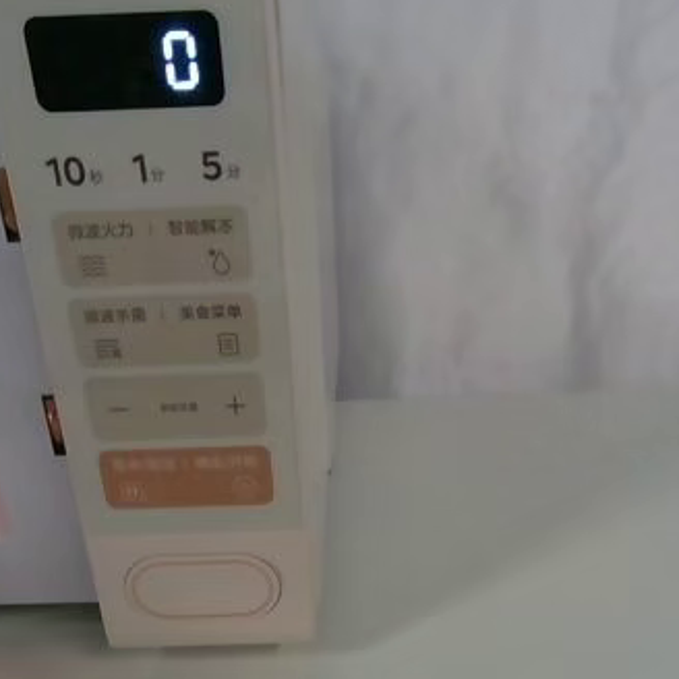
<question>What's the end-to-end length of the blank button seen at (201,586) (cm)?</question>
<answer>6 cm</answer>
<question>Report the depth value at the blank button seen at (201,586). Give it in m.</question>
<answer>0.30 m</answer>
